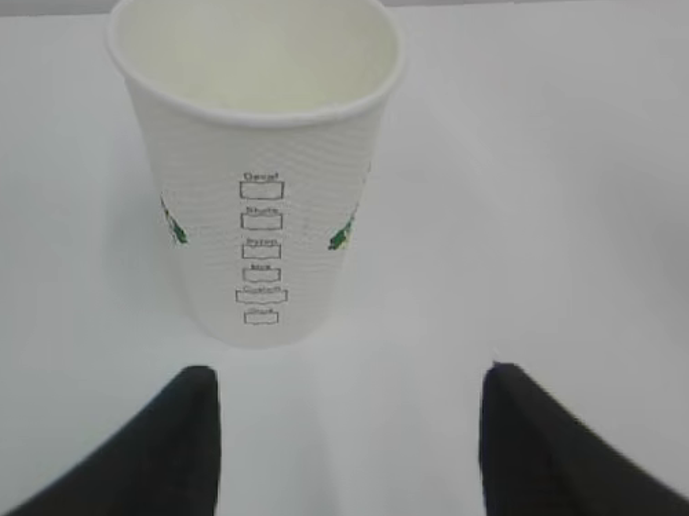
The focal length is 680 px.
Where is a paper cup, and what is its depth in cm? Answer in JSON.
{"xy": [258, 152], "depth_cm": 17.4}
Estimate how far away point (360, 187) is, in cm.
21.4
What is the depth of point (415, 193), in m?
0.332
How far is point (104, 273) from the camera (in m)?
0.280
